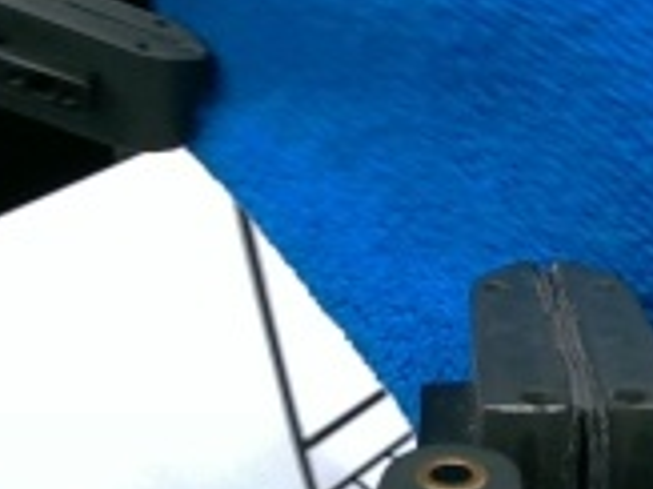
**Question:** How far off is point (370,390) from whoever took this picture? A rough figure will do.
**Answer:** roughly 43 centimetres

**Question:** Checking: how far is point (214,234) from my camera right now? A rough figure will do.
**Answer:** roughly 56 centimetres

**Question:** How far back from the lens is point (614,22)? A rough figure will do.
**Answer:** roughly 13 centimetres

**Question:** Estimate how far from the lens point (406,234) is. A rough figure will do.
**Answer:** roughly 16 centimetres

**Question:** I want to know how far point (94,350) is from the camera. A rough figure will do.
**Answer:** roughly 49 centimetres

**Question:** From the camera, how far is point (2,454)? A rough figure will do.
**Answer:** roughly 44 centimetres

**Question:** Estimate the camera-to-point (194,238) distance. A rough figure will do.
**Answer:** roughly 56 centimetres

